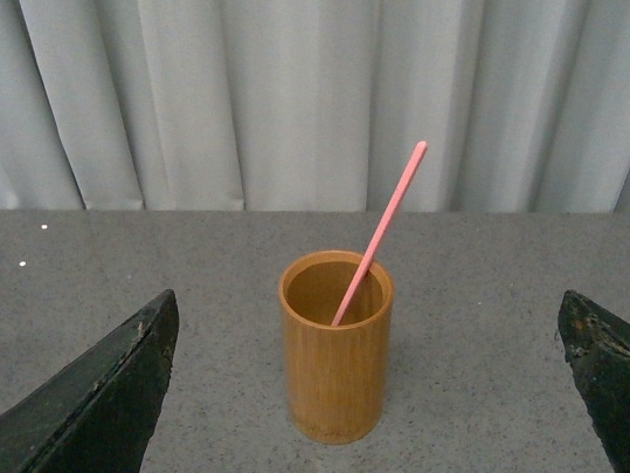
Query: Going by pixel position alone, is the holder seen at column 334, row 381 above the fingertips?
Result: No.
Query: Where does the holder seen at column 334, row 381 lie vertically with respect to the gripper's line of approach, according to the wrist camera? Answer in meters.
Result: About 0.197m down.
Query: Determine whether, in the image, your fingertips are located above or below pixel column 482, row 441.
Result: In the image, the fingertips are above pixel column 482, row 441.
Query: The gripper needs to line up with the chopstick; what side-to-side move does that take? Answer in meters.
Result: Close to 0.038m to the right.
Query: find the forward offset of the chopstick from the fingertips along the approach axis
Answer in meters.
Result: 0.205m.
